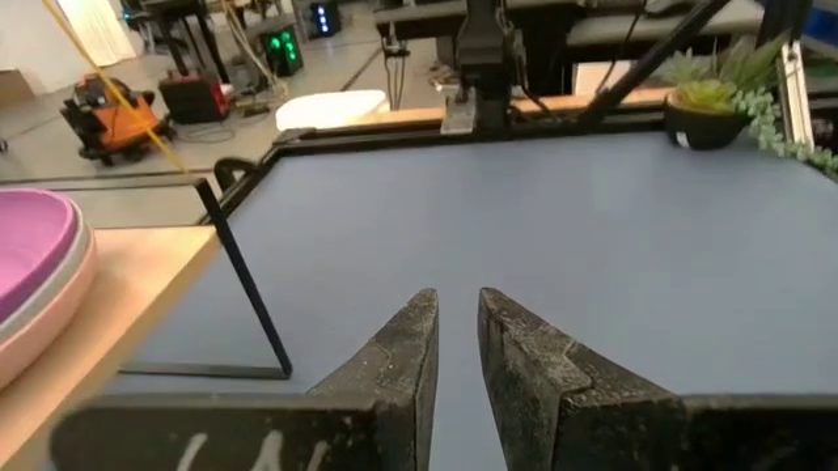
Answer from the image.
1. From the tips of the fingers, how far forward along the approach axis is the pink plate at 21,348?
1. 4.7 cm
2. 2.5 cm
1
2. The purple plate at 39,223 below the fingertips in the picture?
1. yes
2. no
2
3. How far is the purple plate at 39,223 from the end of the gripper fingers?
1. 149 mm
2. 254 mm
2
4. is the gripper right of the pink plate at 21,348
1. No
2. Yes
2
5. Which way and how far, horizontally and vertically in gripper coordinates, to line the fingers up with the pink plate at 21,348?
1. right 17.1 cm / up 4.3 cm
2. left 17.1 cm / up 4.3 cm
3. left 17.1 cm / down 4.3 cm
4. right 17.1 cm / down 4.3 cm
3
